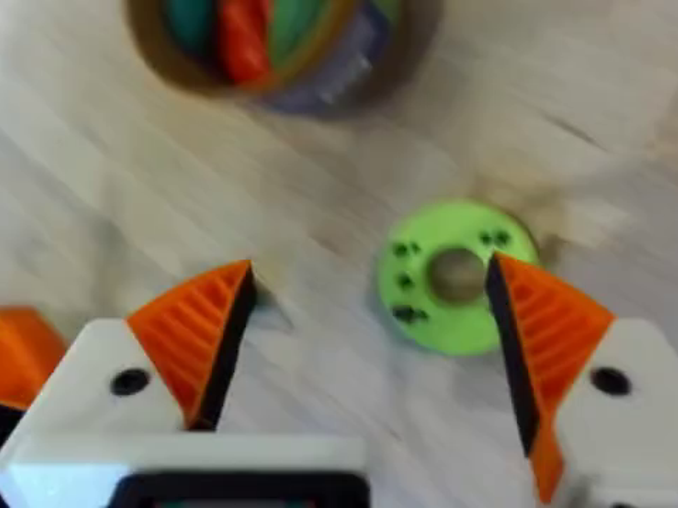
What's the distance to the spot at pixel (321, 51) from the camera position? Looks like 0.236 metres.
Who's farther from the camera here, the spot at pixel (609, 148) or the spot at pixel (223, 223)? The spot at pixel (223, 223) is more distant.
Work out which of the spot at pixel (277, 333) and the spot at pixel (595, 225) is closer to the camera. The spot at pixel (595, 225) is nearer the lens.
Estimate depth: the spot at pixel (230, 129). The depth is 0.366 metres.
